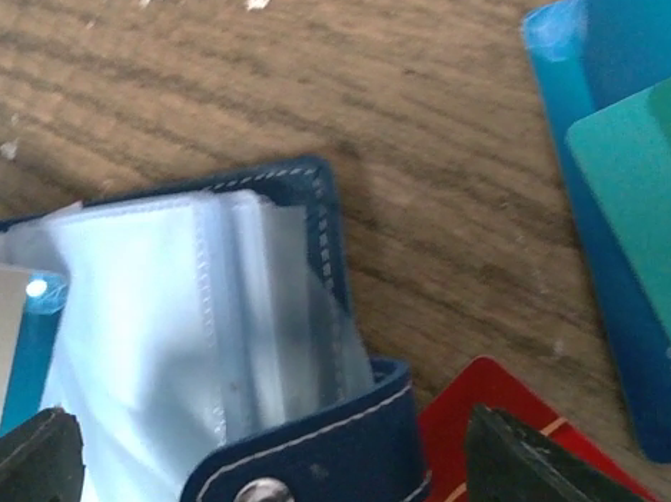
Sliding the camera sideways to centre the teal card at 653,213, which way should it move, left or right?
[A] left [B] right
B
With the picture turned half a revolution, where would the teal card at 653,213 lie relative to the gripper, left or right?
[A] left [B] right
A
